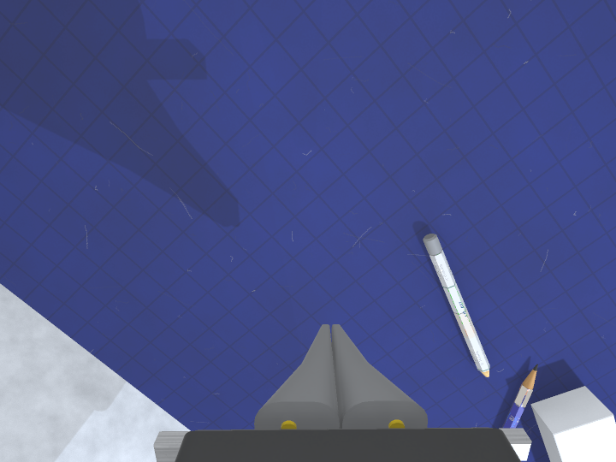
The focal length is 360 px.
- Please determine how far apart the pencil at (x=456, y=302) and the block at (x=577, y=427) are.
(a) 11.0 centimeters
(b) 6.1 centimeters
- (a)
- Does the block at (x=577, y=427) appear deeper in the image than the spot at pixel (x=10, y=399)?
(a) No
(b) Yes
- (a)
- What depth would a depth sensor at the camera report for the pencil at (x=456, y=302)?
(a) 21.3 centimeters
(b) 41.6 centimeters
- (a)
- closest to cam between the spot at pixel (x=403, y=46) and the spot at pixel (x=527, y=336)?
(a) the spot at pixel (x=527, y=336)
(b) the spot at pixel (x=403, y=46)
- (b)
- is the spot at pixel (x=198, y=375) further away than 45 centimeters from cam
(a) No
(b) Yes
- (a)
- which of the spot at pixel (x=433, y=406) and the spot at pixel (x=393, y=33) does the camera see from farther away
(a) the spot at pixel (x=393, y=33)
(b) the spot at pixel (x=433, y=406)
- (b)
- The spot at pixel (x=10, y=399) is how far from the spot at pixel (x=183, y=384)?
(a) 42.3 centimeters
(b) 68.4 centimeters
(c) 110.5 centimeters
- (a)
